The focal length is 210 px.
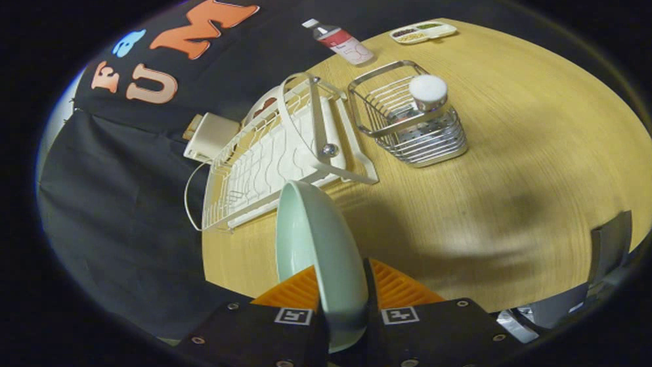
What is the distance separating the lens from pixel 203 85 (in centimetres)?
62.7

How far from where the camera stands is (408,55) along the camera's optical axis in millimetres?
274

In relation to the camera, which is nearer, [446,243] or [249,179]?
[446,243]

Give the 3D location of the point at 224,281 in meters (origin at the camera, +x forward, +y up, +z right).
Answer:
(0.474, -0.295, -0.276)

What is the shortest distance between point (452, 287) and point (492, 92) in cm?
26.3

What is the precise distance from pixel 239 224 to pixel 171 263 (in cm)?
79.0

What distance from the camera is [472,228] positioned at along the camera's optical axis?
17.6 centimetres

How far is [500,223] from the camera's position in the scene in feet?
0.51

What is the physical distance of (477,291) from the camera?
0.15 metres

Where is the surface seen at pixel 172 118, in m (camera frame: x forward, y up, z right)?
(0.754, 0.341, -0.706)

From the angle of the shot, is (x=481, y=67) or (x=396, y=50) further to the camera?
(x=396, y=50)

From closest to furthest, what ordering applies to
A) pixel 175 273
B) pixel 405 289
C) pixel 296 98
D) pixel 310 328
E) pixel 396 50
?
pixel 310 328
pixel 405 289
pixel 396 50
pixel 296 98
pixel 175 273

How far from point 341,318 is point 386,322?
2.7cm

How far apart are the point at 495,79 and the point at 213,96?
33.58 inches

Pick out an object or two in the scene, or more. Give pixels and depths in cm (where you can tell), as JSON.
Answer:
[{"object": "pale green plate", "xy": [316, 246]}, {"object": "white dish rack", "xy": [283, 148], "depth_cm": 41.6}, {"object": "worktop", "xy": [506, 161], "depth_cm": 16.2}]

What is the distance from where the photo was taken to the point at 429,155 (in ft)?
0.68

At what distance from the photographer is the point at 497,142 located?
0.17 meters

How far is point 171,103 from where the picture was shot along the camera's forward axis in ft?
2.21
